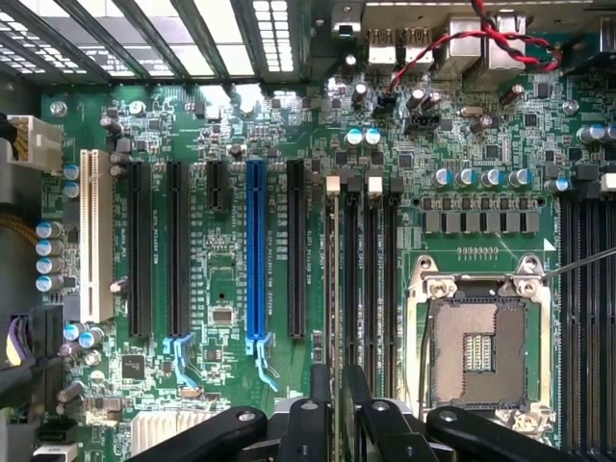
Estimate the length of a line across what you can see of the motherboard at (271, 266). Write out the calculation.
True size ≈ 27.3 cm
Endpoints: (44, 274), (565, 256)
Apparent size = √((565 - 44)² + (274 - 256)²) = 521 px
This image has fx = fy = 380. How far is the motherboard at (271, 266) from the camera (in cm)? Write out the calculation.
Depth = focal length · true size / apparent size = 380 · 27.3 / 521 = 19.9 cm
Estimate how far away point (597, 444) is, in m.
0.196
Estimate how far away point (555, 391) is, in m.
0.198
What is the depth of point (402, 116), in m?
0.200
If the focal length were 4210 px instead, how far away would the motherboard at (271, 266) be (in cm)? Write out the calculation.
Depth = focal length · true size / apparent size = 4210 · 27.3 / 521 = 220.6 cm
